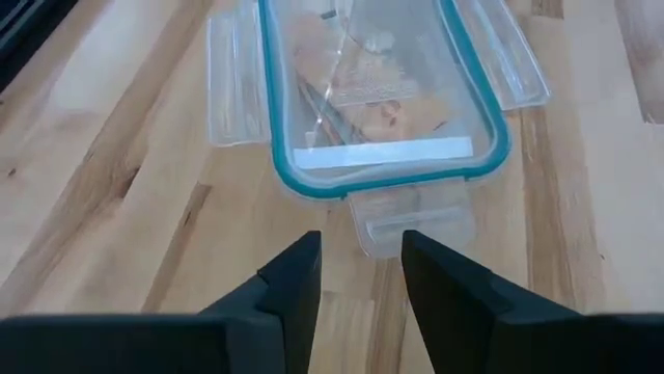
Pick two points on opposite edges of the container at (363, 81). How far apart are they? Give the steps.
Real size ~ 22.2 cm
Edges: (210, 128), (506, 128)
Apparent size = 506 - 210 = 296 px
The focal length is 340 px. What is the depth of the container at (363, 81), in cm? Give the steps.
Distance = focal length * real size / apparent size = 340 * 22.2 / 296 = 25.5 cm
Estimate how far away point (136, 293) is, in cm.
19.9
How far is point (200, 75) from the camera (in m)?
0.277
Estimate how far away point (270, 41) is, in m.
0.286
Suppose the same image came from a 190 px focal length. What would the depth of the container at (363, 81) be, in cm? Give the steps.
Distance = focal length * real size / apparent size = 190 * 22.2 / 296 = 14.2 cm
